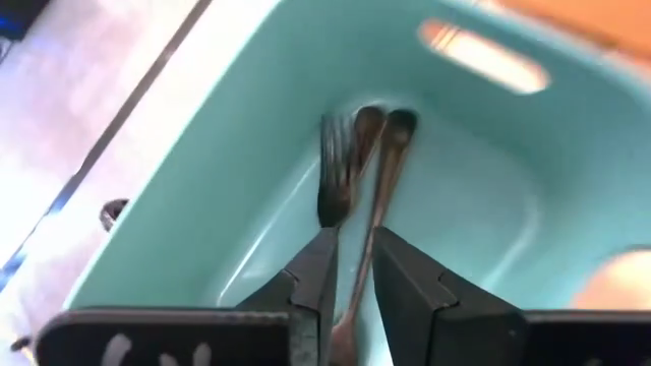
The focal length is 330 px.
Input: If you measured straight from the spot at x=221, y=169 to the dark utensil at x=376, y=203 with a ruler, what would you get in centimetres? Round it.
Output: 8 centimeters.
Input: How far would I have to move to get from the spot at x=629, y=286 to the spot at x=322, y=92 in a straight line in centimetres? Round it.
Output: 16 centimeters.
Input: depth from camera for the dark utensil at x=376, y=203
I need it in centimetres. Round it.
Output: 17 centimeters.
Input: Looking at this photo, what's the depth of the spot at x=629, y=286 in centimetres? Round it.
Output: 14 centimeters.
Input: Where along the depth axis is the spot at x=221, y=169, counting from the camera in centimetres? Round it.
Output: 16 centimeters.
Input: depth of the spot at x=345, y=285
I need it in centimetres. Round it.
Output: 18 centimeters.
